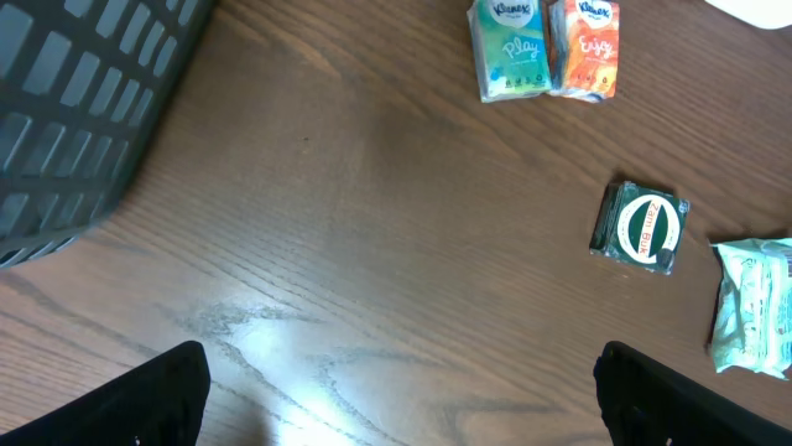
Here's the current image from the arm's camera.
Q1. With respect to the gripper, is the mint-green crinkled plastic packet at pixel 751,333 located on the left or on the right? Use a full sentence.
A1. Compared with the jaws, the mint-green crinkled plastic packet at pixel 751,333 is off to the right.

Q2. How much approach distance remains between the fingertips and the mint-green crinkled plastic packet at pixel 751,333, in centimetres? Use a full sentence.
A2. Looking down the gripper's axis, the fingertips are behind the mint-green crinkled plastic packet at pixel 751,333 by 20.3 cm.

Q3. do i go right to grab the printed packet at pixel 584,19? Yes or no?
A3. yes

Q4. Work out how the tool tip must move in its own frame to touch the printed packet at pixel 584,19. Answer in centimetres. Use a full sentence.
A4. In gripper coordinates, the offset from the fingertips to the printed packet at pixel 584,19 is 14.1 cm right, 7.9 cm up and 26.9 cm forward.

